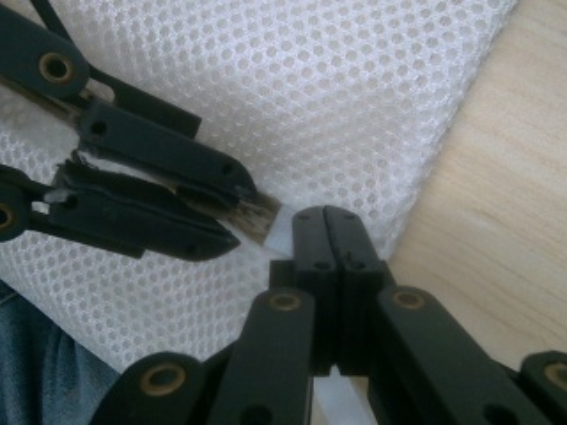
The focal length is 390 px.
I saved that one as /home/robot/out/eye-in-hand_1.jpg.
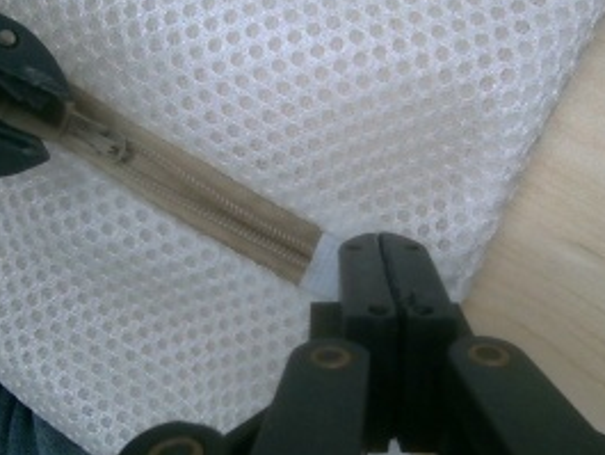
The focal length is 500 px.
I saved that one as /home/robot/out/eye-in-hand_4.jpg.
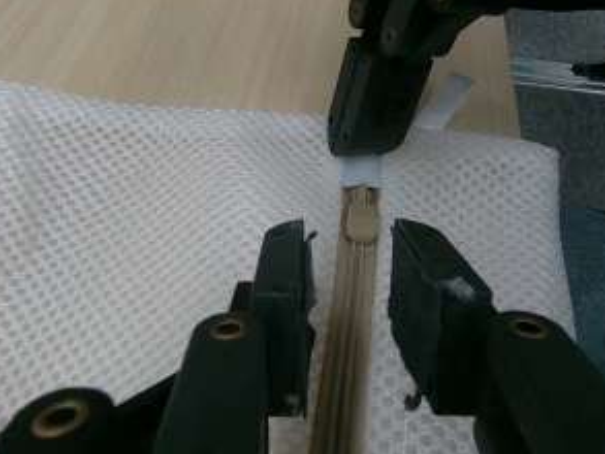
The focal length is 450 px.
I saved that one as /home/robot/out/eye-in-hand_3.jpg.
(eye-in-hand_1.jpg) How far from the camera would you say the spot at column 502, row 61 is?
9.9 cm
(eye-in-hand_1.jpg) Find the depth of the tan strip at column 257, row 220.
11.7 cm
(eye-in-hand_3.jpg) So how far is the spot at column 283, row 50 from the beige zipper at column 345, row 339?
13.7 cm
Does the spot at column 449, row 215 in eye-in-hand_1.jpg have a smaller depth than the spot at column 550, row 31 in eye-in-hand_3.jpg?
Yes
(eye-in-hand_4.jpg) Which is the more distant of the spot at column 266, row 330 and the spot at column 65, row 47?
The spot at column 65, row 47
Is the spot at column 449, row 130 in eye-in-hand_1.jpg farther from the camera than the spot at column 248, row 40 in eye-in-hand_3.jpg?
No
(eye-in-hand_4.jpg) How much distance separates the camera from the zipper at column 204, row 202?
12.4 cm
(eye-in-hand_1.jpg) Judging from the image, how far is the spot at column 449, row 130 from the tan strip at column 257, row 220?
6.0 cm
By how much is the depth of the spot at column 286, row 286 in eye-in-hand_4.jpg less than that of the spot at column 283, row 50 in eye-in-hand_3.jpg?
9.5 cm
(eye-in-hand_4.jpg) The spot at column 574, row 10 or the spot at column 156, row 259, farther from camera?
The spot at column 156, row 259
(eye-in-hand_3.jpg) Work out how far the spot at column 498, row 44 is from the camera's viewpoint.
20.7 cm
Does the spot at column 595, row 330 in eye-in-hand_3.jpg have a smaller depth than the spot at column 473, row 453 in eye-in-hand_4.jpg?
No
